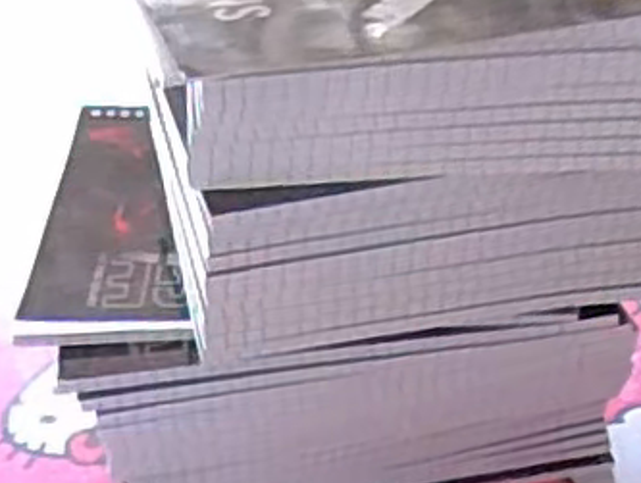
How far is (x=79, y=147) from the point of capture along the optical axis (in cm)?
49.2

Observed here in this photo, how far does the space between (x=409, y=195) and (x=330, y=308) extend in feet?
0.154

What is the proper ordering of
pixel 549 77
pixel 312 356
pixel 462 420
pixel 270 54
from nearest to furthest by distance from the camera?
pixel 270 54 → pixel 549 77 → pixel 312 356 → pixel 462 420

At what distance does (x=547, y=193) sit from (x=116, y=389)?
0.160m

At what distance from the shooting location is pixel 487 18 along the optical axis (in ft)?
1.094

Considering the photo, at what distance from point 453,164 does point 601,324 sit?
91 mm

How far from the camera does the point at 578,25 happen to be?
339mm

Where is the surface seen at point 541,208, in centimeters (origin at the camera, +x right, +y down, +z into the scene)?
(7.5, -1.1, 38.1)

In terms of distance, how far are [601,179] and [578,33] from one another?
6.0cm

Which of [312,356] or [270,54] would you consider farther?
[312,356]

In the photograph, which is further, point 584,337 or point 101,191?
point 101,191

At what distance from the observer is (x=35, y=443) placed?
0.511 meters

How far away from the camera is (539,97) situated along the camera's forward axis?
35.6 centimetres

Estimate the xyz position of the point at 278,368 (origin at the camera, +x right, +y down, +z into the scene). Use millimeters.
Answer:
(-14, 43, 388)

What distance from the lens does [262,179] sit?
1.175 ft

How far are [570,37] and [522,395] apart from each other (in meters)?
0.150

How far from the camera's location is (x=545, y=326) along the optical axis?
40.2 centimetres

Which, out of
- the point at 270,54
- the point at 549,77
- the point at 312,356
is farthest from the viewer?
the point at 312,356

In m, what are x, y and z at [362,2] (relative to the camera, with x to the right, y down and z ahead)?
(0.013, -0.070, 0.333)

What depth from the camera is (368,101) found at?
35.0cm

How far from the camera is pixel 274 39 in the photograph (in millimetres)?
315
